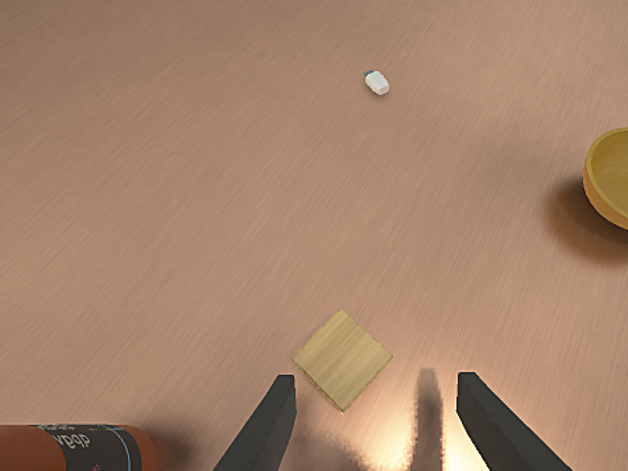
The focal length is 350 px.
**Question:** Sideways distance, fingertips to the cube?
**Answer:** Left by 16 mm

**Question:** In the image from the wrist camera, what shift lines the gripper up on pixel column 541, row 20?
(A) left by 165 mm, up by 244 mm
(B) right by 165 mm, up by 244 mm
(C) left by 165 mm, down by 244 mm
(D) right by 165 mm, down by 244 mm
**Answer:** (B) right by 165 mm, up by 244 mm

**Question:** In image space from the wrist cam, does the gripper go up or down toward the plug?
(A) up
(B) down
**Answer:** (A) up

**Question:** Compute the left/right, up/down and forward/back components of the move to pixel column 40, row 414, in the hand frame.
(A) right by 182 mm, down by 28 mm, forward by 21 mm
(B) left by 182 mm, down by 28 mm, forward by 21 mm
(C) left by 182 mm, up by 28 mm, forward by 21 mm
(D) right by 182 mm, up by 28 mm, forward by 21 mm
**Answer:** (B) left by 182 mm, down by 28 mm, forward by 21 mm

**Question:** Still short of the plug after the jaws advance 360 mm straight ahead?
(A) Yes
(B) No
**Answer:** (B) No

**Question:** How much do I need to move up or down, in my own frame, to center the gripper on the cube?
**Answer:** Up by 13 mm

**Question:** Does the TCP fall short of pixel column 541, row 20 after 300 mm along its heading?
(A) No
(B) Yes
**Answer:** (A) No

